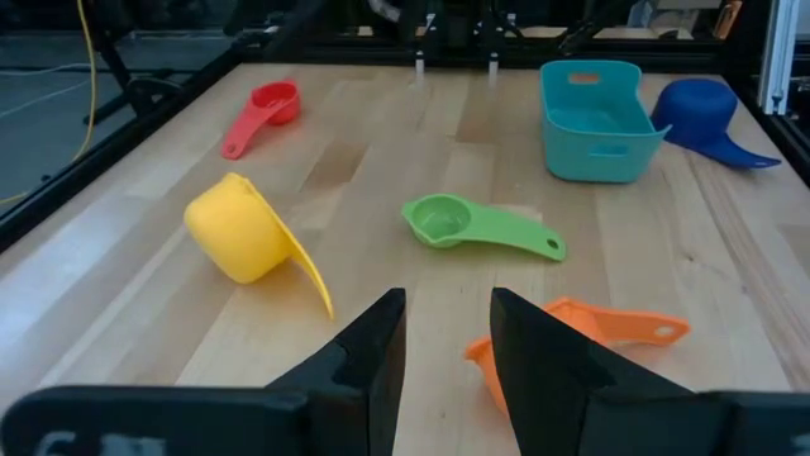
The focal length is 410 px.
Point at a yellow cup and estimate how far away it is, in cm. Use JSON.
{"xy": [241, 232], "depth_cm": 28.3}
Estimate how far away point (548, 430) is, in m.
0.071
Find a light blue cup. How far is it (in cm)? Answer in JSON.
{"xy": [603, 138], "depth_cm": 35.9}
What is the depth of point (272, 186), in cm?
42.0
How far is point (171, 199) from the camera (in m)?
0.416
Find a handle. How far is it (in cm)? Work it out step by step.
Location: (499, 227)
Opposite edges: (469, 222), (563, 242)
Size in pixels = sqrt((563 - 469)^2 + (242 - 222)^2) = 96 px
Real size: about 7.8 cm
Depth = focal length * real size / size in pixels = 410 * 7.8 / 96 = 33.3 cm
